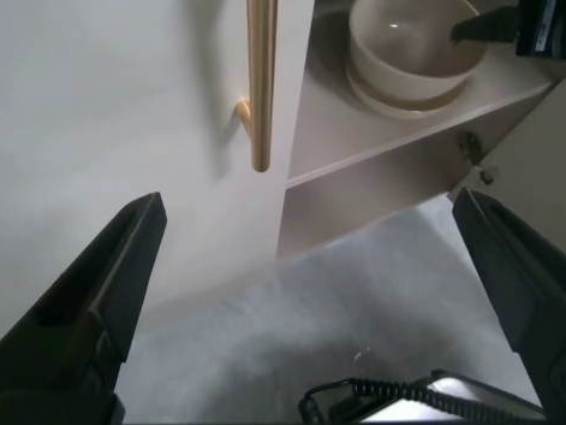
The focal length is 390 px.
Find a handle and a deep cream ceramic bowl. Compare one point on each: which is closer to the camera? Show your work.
Handle: pixel (255, 107), depth ≈ 19.6 cm
Deep cream ceramic bowl: pixel (410, 43), depth ≈ 47.6 cm
Comparison: 19.6 < 47.6
Closer: handle
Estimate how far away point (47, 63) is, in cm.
14.7
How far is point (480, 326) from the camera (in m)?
0.79
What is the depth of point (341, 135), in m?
0.44
